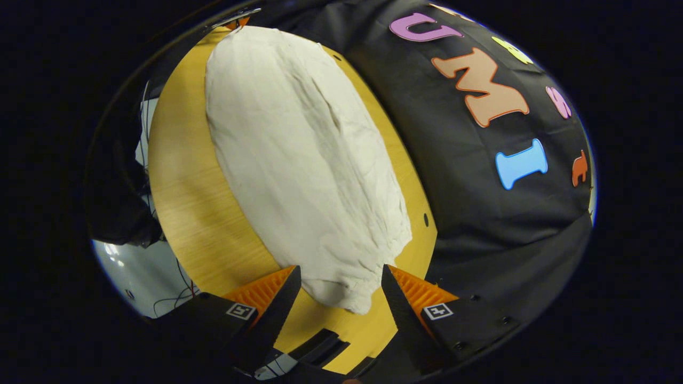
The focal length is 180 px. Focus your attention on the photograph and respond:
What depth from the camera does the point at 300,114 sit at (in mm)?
215

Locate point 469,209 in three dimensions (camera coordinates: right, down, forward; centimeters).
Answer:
(55.5, 6.4, 59.4)

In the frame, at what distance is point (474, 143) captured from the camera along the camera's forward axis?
0.474 metres

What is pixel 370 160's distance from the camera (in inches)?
13.16

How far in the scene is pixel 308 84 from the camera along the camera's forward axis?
0.729 ft

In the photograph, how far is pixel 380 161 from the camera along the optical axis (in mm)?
372

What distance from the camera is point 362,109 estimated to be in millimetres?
392

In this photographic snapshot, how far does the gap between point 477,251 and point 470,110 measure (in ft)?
2.480

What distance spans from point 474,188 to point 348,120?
0.592m

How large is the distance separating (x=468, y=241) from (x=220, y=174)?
95.1 centimetres

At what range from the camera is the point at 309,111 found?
0.226 m

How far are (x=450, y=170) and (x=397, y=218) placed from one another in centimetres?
42.0

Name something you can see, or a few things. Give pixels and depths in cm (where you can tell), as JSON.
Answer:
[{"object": "trousers", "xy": [304, 160]}, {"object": "black booth wall", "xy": [480, 202], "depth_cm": 55.2}]

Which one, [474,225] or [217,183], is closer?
[217,183]

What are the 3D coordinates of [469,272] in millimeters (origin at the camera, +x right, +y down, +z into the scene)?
(648, 443, 610)

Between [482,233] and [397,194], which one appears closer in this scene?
[397,194]

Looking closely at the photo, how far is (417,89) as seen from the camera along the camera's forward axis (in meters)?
0.500
